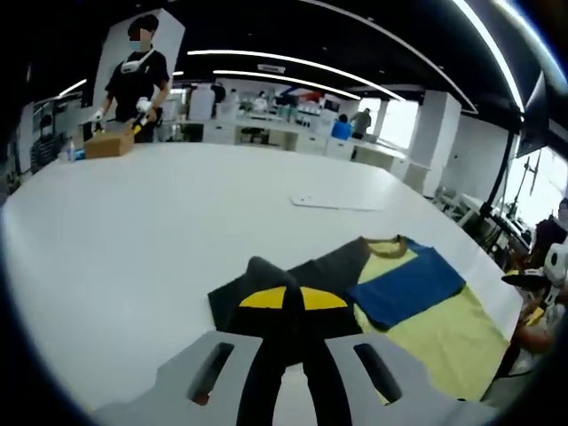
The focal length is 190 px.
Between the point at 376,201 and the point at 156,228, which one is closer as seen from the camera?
the point at 156,228

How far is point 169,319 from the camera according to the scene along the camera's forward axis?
0.535 feet

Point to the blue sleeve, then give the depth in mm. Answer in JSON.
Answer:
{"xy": [404, 286], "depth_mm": 270}

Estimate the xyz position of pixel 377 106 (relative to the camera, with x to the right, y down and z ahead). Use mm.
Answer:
(2787, -3391, 5012)

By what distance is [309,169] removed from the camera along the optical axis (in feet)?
2.522

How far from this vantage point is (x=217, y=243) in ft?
0.988

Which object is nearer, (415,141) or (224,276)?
(224,276)

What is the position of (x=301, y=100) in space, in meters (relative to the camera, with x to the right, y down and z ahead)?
(0.311, -3.662, 5.558)

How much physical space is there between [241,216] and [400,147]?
17.213 ft

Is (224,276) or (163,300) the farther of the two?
(224,276)

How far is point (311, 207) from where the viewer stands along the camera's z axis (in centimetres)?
48.1

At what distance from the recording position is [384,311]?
221mm

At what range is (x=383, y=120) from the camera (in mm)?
4927

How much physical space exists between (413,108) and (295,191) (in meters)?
5.364

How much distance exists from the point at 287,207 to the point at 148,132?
45.56 inches

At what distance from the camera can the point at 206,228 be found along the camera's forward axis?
32.8 centimetres

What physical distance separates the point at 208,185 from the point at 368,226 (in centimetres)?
43.9

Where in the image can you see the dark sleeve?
(266,284)

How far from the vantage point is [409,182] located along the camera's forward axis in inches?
130.85
